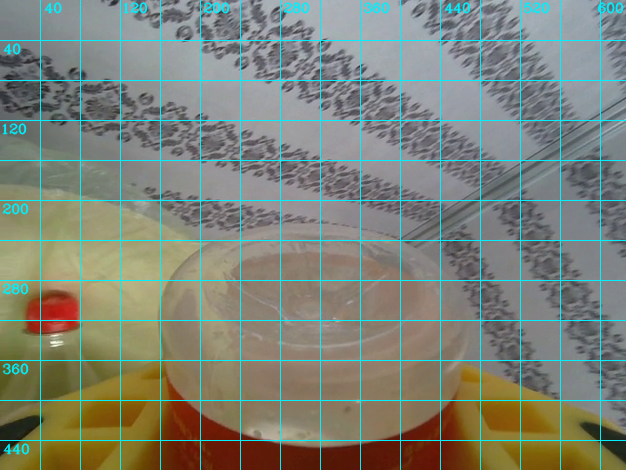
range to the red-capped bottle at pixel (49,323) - 24.4 cm
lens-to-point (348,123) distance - 49.2 cm
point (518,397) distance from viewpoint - 7.2 cm
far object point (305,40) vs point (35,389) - point (305,40)
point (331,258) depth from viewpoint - 9.1 cm
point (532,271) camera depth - 72.9 cm
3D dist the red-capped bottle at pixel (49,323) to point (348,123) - 38.7 cm
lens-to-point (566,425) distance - 6.3 cm
